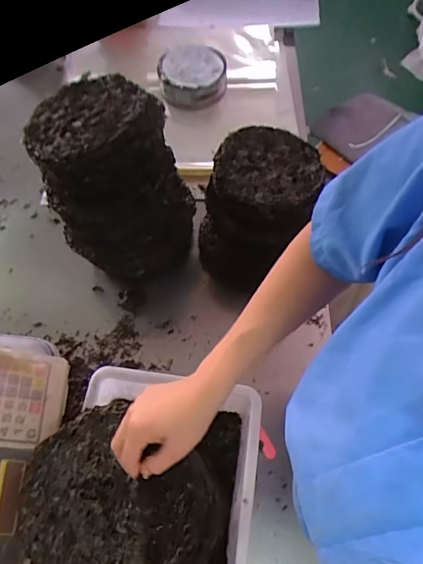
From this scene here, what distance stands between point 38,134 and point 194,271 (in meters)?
0.408

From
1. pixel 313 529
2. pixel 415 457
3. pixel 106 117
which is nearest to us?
pixel 415 457

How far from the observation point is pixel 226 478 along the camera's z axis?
2.378 feet

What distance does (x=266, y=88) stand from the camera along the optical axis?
4.083 feet

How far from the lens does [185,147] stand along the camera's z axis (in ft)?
4.490

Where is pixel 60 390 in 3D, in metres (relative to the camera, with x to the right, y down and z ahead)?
(-0.213, 0.152, 0.637)

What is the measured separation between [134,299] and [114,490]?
1.496 feet

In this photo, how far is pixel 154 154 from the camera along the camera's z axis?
722mm

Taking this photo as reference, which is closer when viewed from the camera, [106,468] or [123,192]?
[106,468]

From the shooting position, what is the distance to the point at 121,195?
0.714 metres

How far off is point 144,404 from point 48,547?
0.629 ft

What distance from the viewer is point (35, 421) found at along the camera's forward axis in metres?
0.606

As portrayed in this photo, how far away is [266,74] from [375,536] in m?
1.196

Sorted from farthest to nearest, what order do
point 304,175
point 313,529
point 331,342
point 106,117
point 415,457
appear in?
1. point 304,175
2. point 106,117
3. point 331,342
4. point 313,529
5. point 415,457

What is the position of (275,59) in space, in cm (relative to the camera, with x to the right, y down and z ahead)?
(17.2, -59.7, 121.0)

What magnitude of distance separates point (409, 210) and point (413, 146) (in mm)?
52

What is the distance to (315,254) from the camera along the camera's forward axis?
0.445 m

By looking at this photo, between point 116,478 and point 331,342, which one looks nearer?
point 331,342

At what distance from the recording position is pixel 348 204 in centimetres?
42.2

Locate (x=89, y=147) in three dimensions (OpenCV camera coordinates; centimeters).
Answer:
(-17.2, -19.0, 63.9)

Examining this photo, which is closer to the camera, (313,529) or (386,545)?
(386,545)

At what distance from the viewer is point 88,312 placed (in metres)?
0.919

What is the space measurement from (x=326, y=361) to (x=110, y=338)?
23.32 inches
